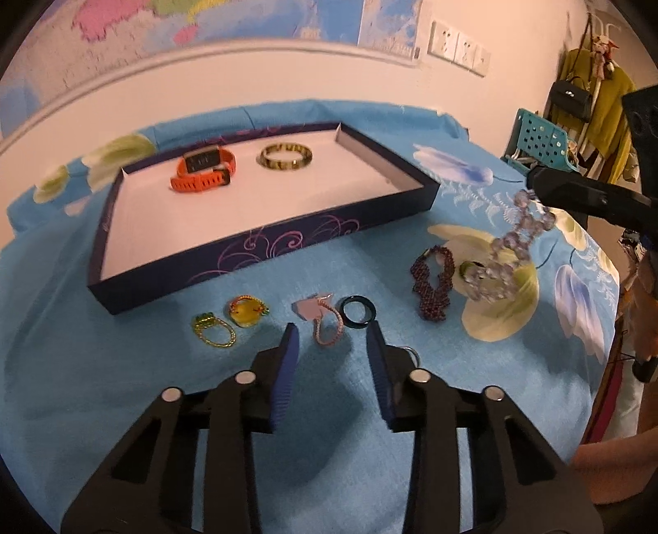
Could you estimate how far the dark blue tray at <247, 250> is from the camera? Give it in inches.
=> 6.1 inches.
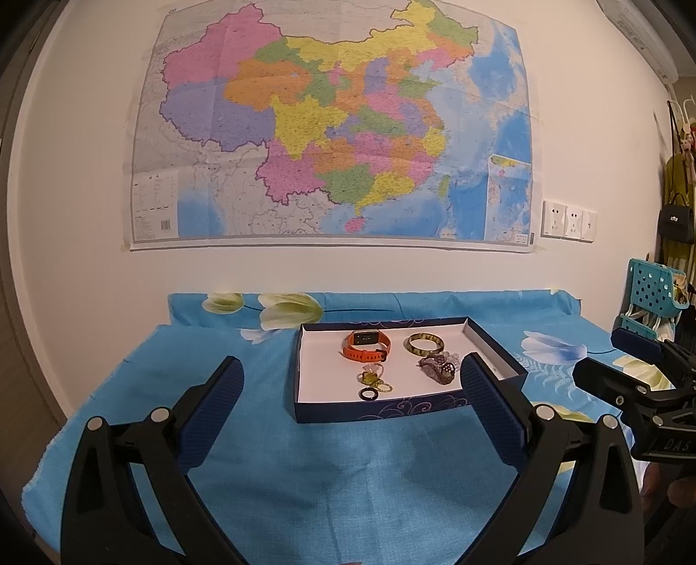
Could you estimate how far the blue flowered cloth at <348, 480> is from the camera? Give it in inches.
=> 7.6 inches.
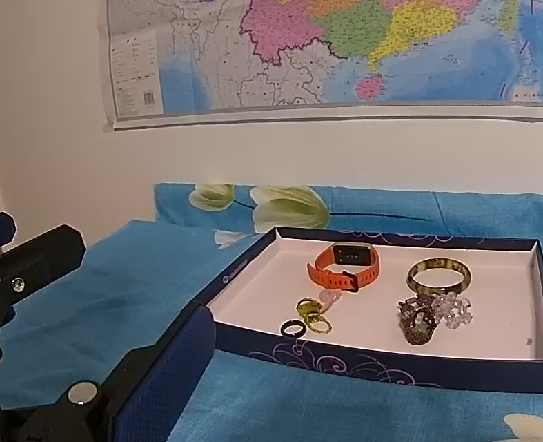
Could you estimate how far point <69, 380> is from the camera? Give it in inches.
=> 13.0 inches.
